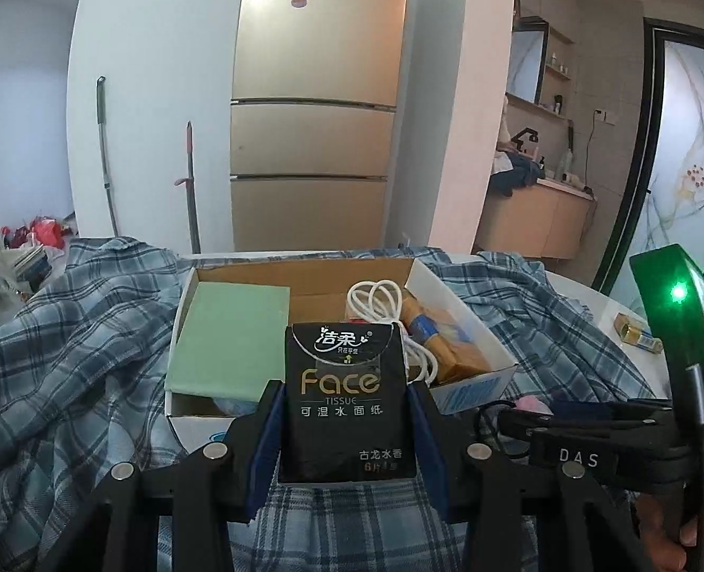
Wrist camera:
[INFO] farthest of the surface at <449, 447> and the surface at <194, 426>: the surface at <194, 426>
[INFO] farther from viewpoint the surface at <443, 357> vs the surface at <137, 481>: the surface at <443, 357>
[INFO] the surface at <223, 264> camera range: 30.0 cm
